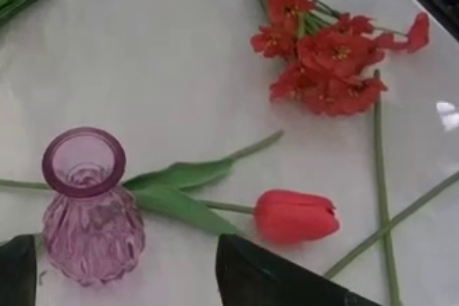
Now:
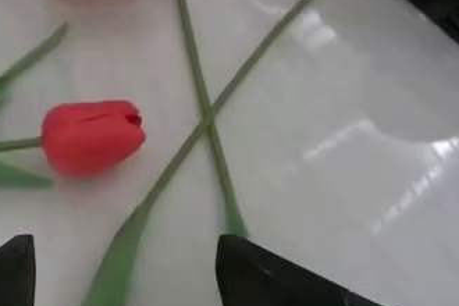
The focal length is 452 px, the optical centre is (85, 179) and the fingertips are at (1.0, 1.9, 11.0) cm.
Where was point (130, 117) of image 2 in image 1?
[329, 210]
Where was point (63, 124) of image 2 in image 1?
[278, 203]
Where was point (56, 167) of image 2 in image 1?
[261, 232]
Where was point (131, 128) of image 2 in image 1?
[330, 219]
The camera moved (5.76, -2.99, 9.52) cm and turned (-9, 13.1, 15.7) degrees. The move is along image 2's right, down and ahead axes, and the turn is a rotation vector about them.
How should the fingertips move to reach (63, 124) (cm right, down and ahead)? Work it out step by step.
Same point in image 1: (278, 203)
Lens distortion: small
Without the rotation = (278, 203) rotated by (9, -13.1, -15.7) degrees = (157, 96)
Disparity in x = 157 - 63 = 94 px
Pixels from centre = 157 - 85 = 72 px
Depth = (focal length × move right - pixels from centre × move ahead) / disparity = (452 × 5.76 - 72 × 9.52) / 94 = (2603.52 - 685.44) / 94 = 1918.08 / 94 = 20.4 cm
Right of the camera = (x - centre x) × depth / focal length = (63 - 85) × 20.4 / 452 = -1.0 cm
Down from the camera = (y - centre y) × depth / focal length = (124 - 179) × 20.4 / 452 = -2.5 cm
From the fingertips = (right, down, depth) - fingertips = (-1.0, -2.5, 20.4) - (1.0, 1.9, 11.0) = (-2.0, -4.4, 9.4) cm
Would the fingertips close on that exact spot? no
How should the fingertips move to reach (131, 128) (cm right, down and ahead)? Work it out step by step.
Same point in image 1: (330, 219)
Lens distortion: small
Without the rotation = (330, 219) rotated by (9, -13.1, -15.7) degrees = (204, 99)
Disparity in x = 204 - 131 = 73 px
Pixels from centre = 204 - 85 = 119 px
Depth = (focal length × move right - pixels from centre × move ahead) / disparity = (452 × 5.76 - 119 × 9.52) / 73 = (2603.52 - 1132.88) / 73 = 1470.64 / 73 = 20.1 cm
Right of the camera = (x - centre x) × depth / focal length = (131 - 85) × 20.1 / 452 = 2.0 cm
Down from the camera = (y - centre y) × depth / focal length = (128 - 179) × 20.1 / 452 = -2.3 cm
From the fingertips = (right, down, depth) - fingertips = (2.0, -2.3, 20.1) - (1.0, 1.9, 11.0) = (1.0, -4.2, 9.1) cm
Would the fingertips close on that exact spot? no
